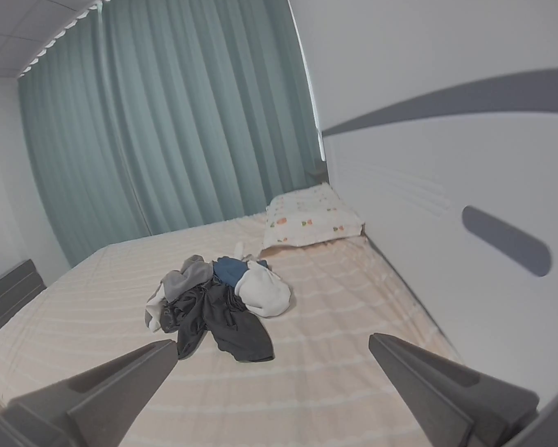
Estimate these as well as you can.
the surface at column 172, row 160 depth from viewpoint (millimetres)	1674
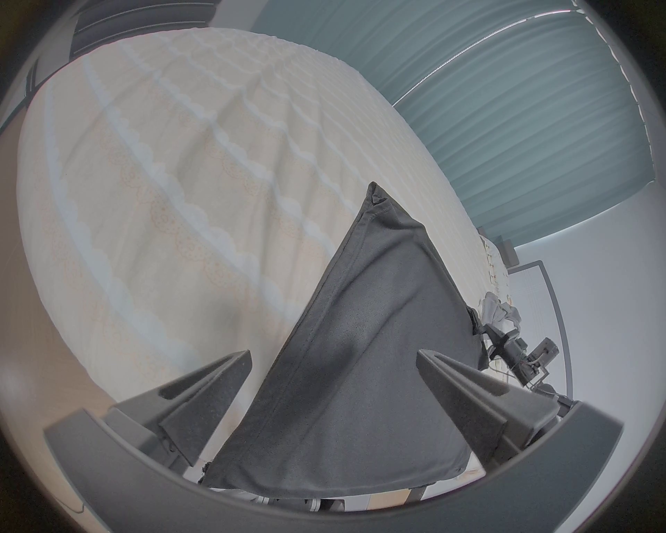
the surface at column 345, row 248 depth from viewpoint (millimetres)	192
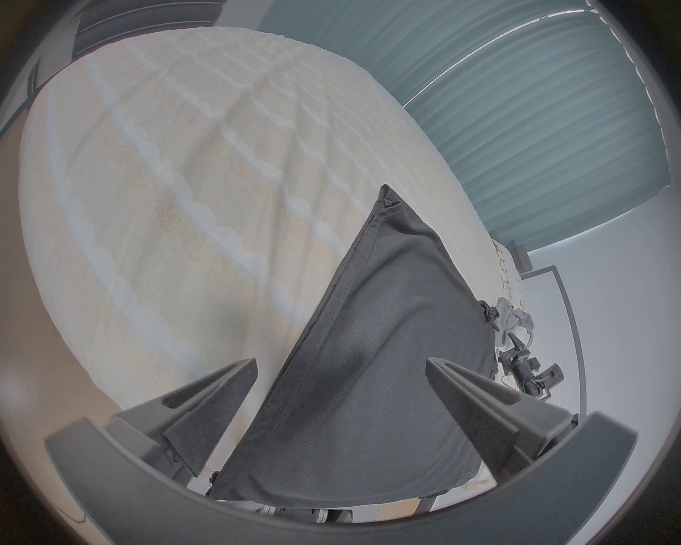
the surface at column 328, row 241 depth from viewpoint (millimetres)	175
